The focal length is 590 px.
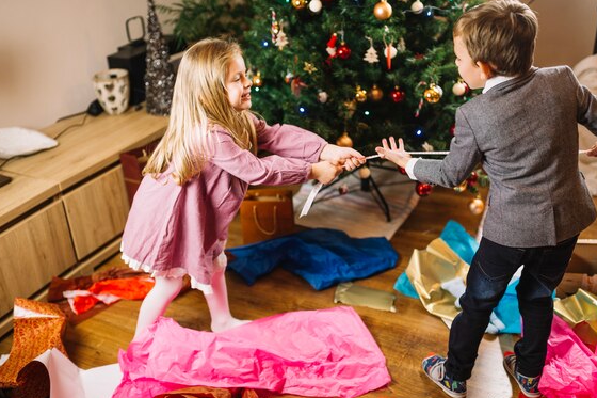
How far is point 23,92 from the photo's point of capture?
277cm

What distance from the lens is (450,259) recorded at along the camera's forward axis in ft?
8.03

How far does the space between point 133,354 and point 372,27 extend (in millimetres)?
1537

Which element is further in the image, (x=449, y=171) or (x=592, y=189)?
(x=592, y=189)

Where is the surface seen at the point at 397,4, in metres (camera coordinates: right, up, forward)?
(0.40, 0.79, 2.41)

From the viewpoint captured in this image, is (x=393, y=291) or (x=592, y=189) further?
(x=592, y=189)

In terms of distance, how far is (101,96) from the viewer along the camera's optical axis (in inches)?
119

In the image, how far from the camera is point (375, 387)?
6.36ft

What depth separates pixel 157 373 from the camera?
1.90 metres

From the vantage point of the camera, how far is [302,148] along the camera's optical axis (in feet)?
6.68

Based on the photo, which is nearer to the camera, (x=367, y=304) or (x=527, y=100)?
(x=527, y=100)

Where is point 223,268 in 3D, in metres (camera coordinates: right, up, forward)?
(-0.27, -0.25, 2.11)

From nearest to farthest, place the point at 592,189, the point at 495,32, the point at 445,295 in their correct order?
the point at 495,32 → the point at 445,295 → the point at 592,189

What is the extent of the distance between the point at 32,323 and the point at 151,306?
49cm

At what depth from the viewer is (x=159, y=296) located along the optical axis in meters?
2.02

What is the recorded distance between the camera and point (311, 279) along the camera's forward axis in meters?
2.47

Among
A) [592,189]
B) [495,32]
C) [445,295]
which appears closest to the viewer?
[495,32]

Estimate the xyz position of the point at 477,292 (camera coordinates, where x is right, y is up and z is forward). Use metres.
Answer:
(0.52, -0.28, 1.73)

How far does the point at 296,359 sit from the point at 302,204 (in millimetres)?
1213

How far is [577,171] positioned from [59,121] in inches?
96.4

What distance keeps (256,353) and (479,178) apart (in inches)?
50.6

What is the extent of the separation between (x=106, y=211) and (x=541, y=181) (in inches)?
74.6

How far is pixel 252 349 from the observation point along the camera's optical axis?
1977mm
